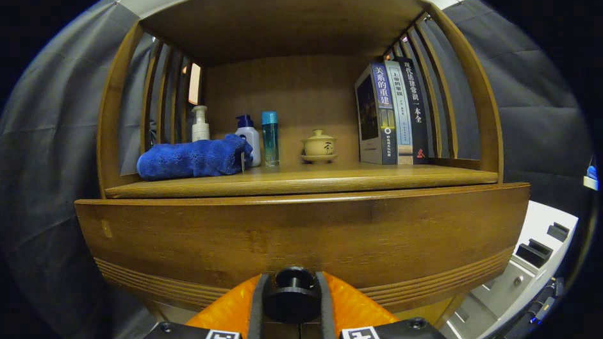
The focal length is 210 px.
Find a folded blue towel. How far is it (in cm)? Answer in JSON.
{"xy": [193, 158], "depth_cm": 27.5}
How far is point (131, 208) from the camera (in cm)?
16.5
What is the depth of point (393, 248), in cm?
14.9
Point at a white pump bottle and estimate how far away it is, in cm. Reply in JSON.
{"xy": [201, 124], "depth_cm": 46.9}
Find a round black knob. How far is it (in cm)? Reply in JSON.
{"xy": [293, 294], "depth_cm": 11.0}
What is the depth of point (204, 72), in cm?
50.4
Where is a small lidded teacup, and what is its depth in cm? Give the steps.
Pixel: (318, 145)
Opposite edges: (303, 146), (334, 146)
Span in pixels = 334 - 303 = 31 px
True span ~ 7.2 cm
Depth = focal length * true span / span in pixels = 210 * 7.2 / 31 = 48.8 cm
